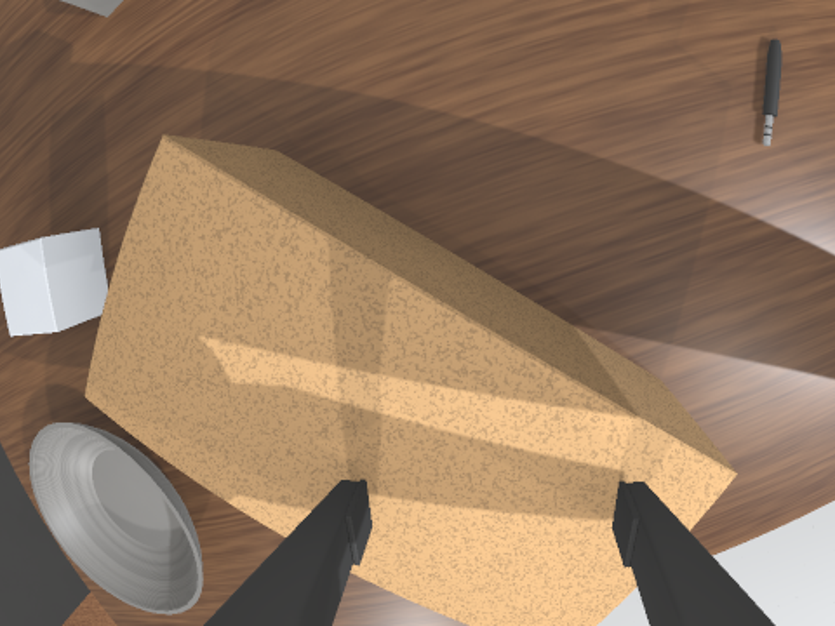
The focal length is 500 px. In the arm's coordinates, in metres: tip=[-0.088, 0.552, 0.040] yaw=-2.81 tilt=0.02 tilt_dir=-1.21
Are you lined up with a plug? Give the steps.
Plug: pixel (771, 87)
Spot straight below the gripper: (492, 501)
Gap right in the image ~ 0.119 m
Gap up in the image ~ 0.138 m
Image right, in the arm's axes = (cos(yaw), sin(yaw)) = (cos(-2.81), sin(-2.81)) = (-0.946, -0.326)
Image up, in the arm's axes = (-sin(yaw), cos(yaw)) = (0.326, -0.946)
Move = gap right * image right + gap up * image up = 0.119 * (-0.946, -0.326) + 0.138 * (0.326, -0.946) = (-0.068, -0.169) m
Target = tip + move = (-0.088, 0.552) + (-0.068, -0.169) = (-0.156, 0.383) m
Length of the move = sqrt((-0.068)**2 + (-0.169)**2) = 0.182 m
Lined up (within 0.02 m)? 0.182 >= 0.02, so no
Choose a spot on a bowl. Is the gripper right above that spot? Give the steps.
Bowl: pixel (117, 517)
Spot straight below the gripper: (492, 501)
Gap right in the image ~ -0.237 m
Gap up in the image ~ -0.097 m
Image right, in the arm's axes = (cos(yaw), sin(yaw)) = (cos(-2.81), sin(-2.81)) = (-0.946, -0.326)
Image up, in the arm's axes = (-sin(yaw), cos(yaw)) = (0.326, -0.946)
Move = gap right * image right + gap up * image up = -0.237 * (-0.946, -0.326) + (-0.097) * (0.326, -0.946) = (0.193, 0.169) m
Target = tip + move = (-0.088, 0.552) + (0.193, 0.169) = (0.105, 0.721) m
Length of the move = sqrt(0.193**2 + 0.169**2) = 0.257 m
Lined up (within 0.02 m)? 0.257 >= 0.02, so no
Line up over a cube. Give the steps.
Cube: pixel (53, 282)
Spot straight below the gripper: (492, 501)
Gap right in the image ~ -0.199 m
Gap up in the image ~ 0.059 m
Image right, in the arm's axes = (cos(yaw), sin(yaw)) = (cos(-2.81), sin(-2.81)) = (-0.946, -0.326)
Image up, in the arm's axes = (-sin(yaw), cos(yaw)) = (0.326, -0.946)
Move = gap right * image right + gap up * image up = -0.199 * (-0.946, -0.326) + 0.059 * (0.326, -0.946) = (0.207, 0.009) m
Target = tip + move = (-0.088, 0.552) + (0.207, 0.009) = (0.119, 0.561) m
Length of the move = sqrt(0.207**2 + 0.009**2) = 0.207 m
Lined up before the move (within 0.02 m)? 0.207 >= 0.02, so no
